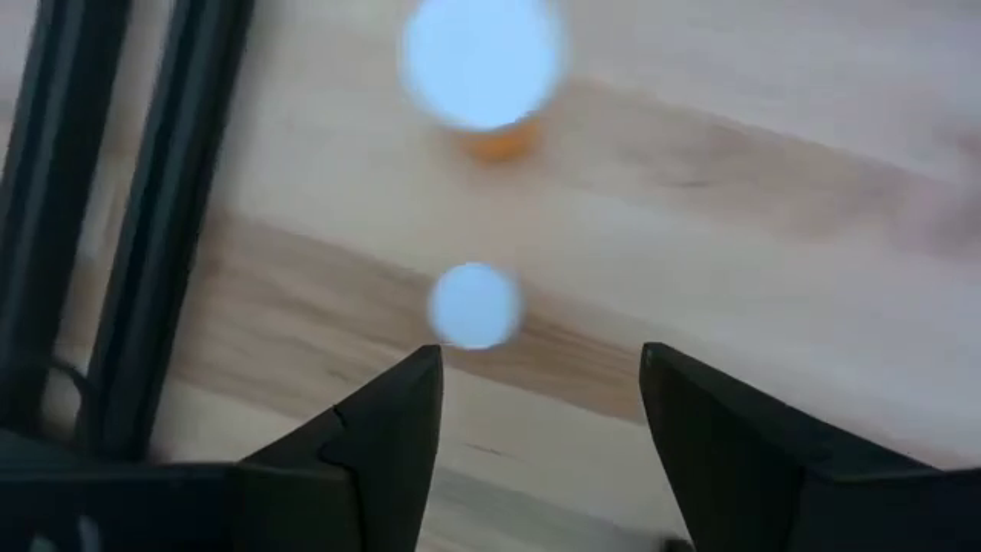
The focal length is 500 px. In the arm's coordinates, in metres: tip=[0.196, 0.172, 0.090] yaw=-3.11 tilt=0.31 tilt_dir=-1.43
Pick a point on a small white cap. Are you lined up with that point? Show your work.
Small white cap: pixel (475, 296)
Spot straight below the gripper: (528, 315)
Offset right in the image: about -0.018 m
Offset up in the image: about 0.014 m
Image right, in the arm's axes = (cos(yaw), sin(yaw)) = (cos(-3.11), sin(-3.11)) = (-1.000, -0.032)
Image up, in the arm's axes = (-sin(yaw), cos(yaw)) = (0.032, -1.000)
Move = offset right * image right + offset up * image up = -0.018 * (-1.000, -0.032) + 0.014 * (0.032, -1.000) = (0.018, -0.013) m
Goal = tip + move = (0.196, 0.172) + (0.018, -0.013) = (0.214, 0.159) m
Length of the move = sqrt(0.018^2 + (-0.013)^2) = 0.022 m
Lined up (within 0.02 m)? 0.022 >= 0.02, so no
